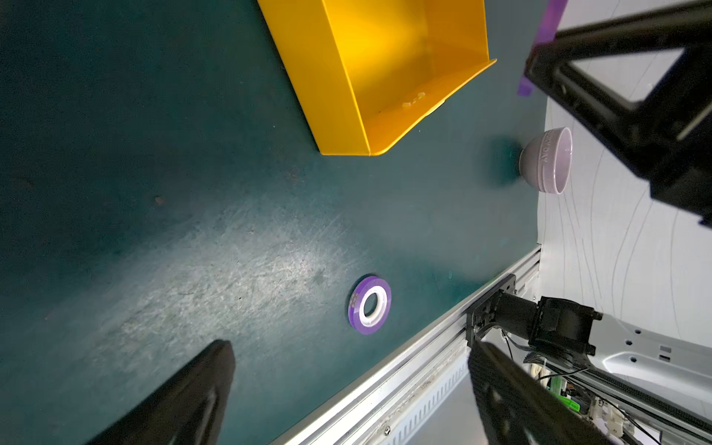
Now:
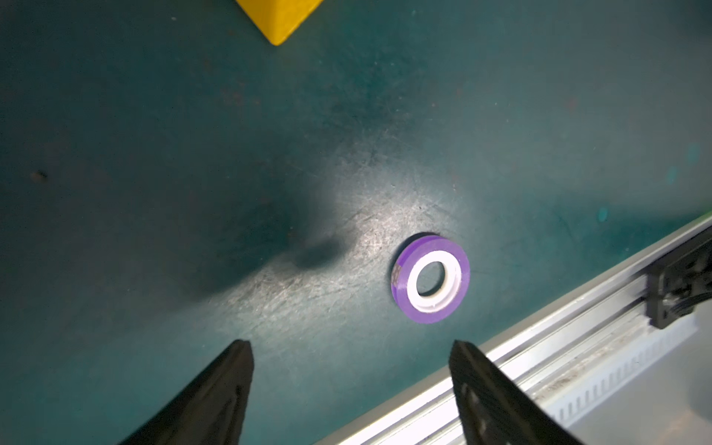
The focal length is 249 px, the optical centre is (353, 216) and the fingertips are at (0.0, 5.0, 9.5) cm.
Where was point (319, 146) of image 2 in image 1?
[328, 212]
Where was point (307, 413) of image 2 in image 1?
[279, 408]
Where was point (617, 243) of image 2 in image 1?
[455, 293]
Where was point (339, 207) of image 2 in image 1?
[329, 252]
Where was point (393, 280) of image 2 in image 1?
[351, 303]
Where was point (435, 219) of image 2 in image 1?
[376, 266]
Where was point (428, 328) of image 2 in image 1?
[363, 340]
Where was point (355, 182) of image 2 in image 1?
[340, 238]
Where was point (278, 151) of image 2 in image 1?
[307, 211]
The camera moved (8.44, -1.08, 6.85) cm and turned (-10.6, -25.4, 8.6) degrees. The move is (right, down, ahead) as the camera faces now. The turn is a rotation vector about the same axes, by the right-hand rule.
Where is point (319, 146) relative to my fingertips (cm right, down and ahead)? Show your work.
Match in image 1: (328, 212)
Lens distortion: small
With the camera's turn undone = (328, 212) rotated by (10.6, 25.4, -8.6) degrees = (438, 158)
Disparity in x = 438 - 319 = 119 px
Pixels from centre = 438 - 353 = 85 px
Depth = (focal length * move right - pixels from centre * move ahead) / disparity = (249 * 8.44 - 85 * 6.85) / 119 = (2101.56 - 582.25) / 119 = 1519.31 / 119 = 12.8 cm
Right of the camera ≈ -1.8 cm
Down from the camera ≈ -3.3 cm
Offset = (right, down, depth) - fingertips = (-1.8, -3.3, 12.8) - (0.0, 5.0, 9.5) = (-1.8, -8.3, 3.3) cm
Between the fingers? no
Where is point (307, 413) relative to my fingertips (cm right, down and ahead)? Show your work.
Match in image 1: (279, 408)
Lens distortion: small
With the camera's turn undone = (279, 408) rotated by (10.6, 25.4, -8.6) degrees = (416, 342)
Disparity in x = 416 - 307 = 109 px
Pixels from centre = 416 - 353 = 63 px
Depth = (focal length * move right - pixels from centre * move ahead) / disparity = (249 * 8.44 - 63 * 6.85) / 109 = (2101.56 - 431.55) / 109 = 1670.01 / 109 = 15.3 cm
Right of the camera ≈ -2.9 cm
Down from the camera ≈ 11.4 cm
Offset = (right, down, depth) - fingertips = (-2.9, 11.4, 15.3) - (0.0, 5.0, 9.5) = (-2.9, 6.4, 5.8) cm
Between the fingers? no
